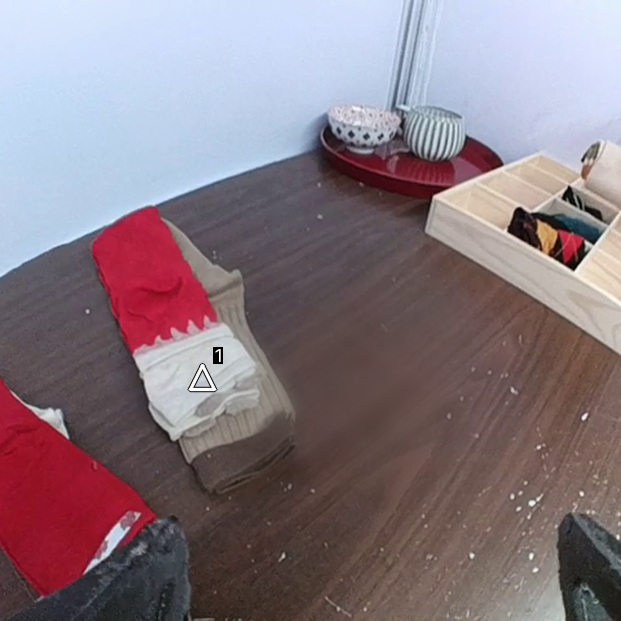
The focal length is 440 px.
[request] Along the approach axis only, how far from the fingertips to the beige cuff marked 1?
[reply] 18.1 centimeters.
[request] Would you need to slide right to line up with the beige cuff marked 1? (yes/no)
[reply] No.
